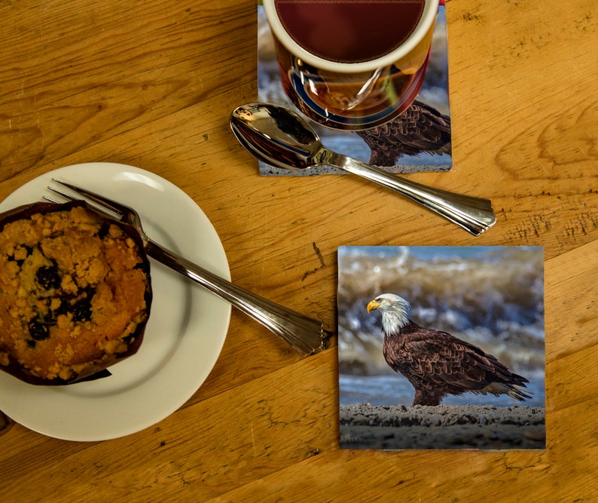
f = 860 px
Is the eagle photo coaster @ (x=441, y=348)'s width under 20cm? (yes/no)
=> Yes
Whats the length of the silver fork
(Unit: cm)
=> 16.2cm
